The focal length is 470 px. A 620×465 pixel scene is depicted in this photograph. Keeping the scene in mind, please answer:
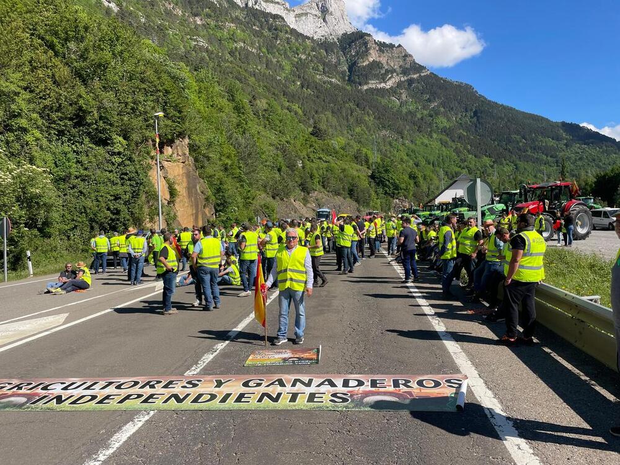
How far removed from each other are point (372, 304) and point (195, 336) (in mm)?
4243

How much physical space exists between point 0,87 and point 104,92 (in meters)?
8.21

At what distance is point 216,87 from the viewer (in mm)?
78812

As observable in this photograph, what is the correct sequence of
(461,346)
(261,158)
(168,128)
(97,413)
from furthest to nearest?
(261,158)
(168,128)
(461,346)
(97,413)

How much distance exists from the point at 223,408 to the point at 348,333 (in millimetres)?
3438

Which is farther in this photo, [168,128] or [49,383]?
[168,128]

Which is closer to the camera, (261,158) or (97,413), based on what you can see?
(97,413)

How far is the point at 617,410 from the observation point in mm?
4609

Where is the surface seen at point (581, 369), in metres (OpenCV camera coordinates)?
(3.35, 1.69, 5.81)

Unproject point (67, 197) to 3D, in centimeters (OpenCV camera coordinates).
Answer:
(-1467, -212, 2850)

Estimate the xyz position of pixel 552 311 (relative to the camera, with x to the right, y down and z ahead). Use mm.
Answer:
(3894, 1268, 7547)

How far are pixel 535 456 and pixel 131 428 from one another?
3.51m

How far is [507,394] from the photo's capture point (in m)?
5.04

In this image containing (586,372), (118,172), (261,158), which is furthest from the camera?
(261,158)

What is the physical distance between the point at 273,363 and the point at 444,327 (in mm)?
3433

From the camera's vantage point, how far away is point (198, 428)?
4367 millimetres

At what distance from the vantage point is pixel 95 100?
106 ft

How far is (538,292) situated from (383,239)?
26623 mm

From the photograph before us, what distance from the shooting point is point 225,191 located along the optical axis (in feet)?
157

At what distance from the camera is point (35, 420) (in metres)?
4.66

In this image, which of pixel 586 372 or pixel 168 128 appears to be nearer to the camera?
pixel 586 372

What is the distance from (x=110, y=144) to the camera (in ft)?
107

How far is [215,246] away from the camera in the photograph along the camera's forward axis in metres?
10.3
